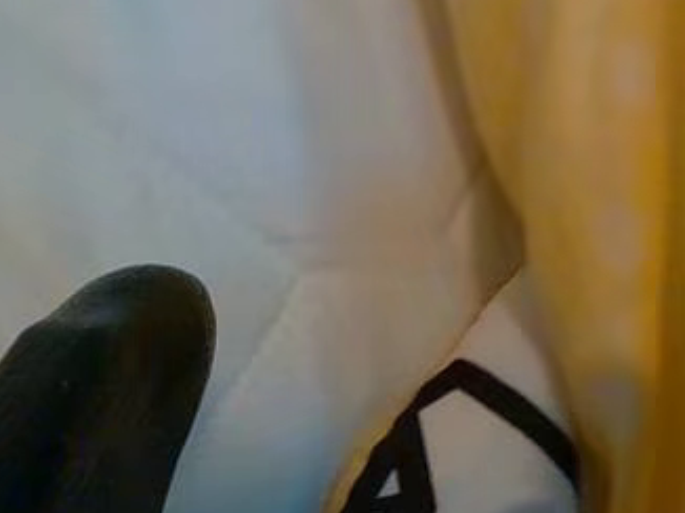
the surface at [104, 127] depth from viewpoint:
6.3in.
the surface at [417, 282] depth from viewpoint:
7.0in.
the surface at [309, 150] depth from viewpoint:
7.0in.
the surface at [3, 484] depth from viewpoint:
2.5in.
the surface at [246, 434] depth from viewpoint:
6.4in.
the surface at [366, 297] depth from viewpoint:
6.9in.
